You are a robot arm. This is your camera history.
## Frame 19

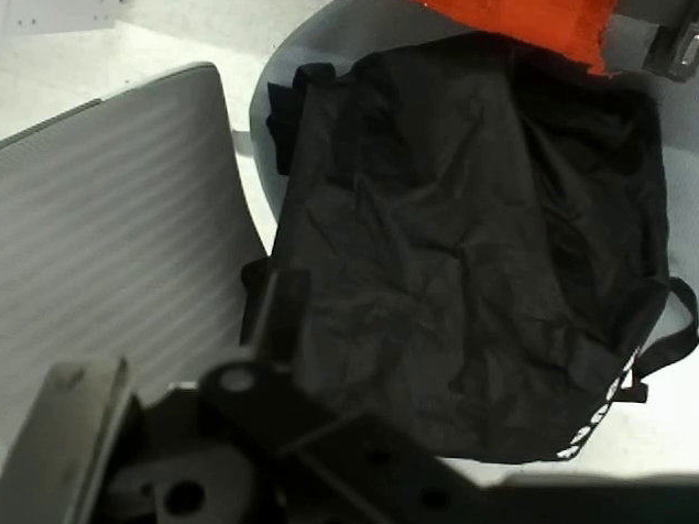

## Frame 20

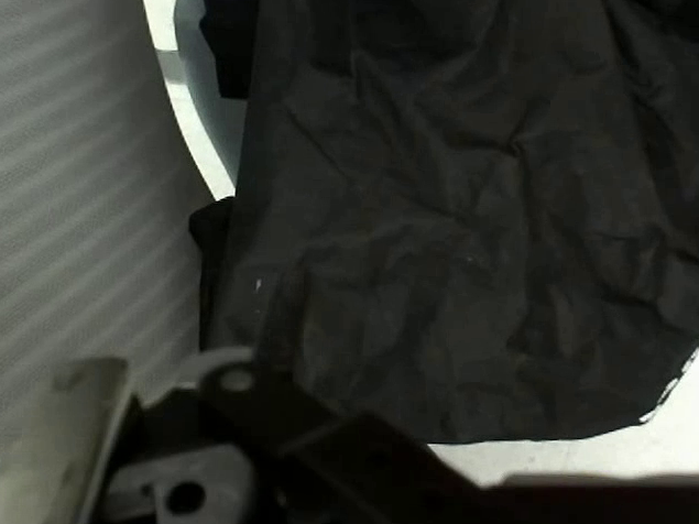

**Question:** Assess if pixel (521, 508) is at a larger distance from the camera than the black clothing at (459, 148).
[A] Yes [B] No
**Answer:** B

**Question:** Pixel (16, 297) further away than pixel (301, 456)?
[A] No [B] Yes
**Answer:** B

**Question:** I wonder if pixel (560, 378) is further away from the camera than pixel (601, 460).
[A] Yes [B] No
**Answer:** B

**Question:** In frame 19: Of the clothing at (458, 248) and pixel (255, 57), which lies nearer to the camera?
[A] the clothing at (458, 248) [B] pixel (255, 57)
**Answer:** A

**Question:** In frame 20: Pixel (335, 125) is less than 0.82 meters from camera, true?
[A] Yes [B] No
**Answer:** A

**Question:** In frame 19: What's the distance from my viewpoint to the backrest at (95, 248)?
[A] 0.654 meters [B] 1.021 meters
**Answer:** A

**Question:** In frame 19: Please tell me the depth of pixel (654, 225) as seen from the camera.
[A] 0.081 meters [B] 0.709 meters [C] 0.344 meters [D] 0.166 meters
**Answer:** B

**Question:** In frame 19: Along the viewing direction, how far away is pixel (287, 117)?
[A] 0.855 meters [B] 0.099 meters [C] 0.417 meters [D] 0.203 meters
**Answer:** A

